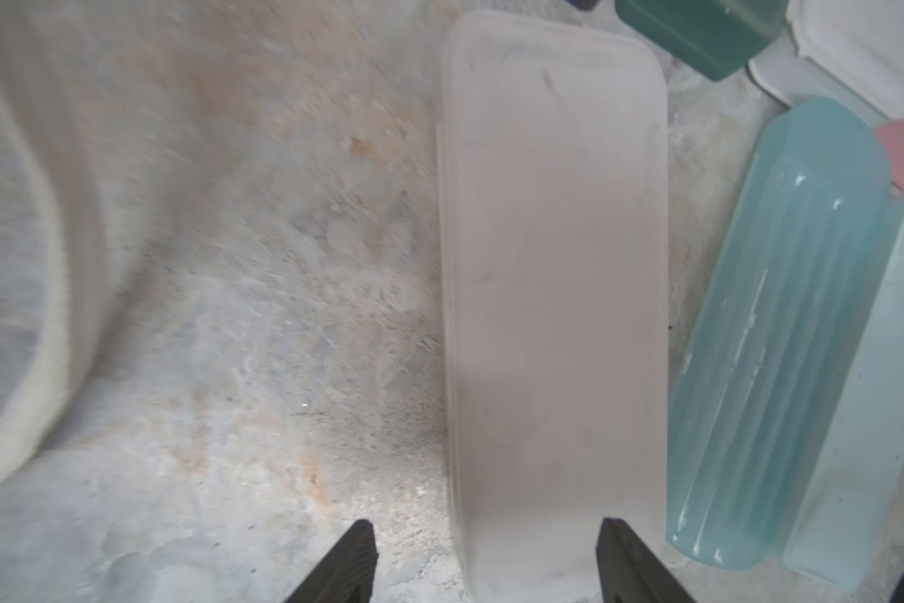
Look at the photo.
Report the horizontal and vertical correction that brings the gripper in line with the teal case located at x=776, y=338. [metres] Return JSON. Count right and down as positive.
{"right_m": 0.144, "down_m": -0.006}
Please report the distance between the lens and the teal case located at x=776, y=338. [metres] Return JSON.
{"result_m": 0.176}
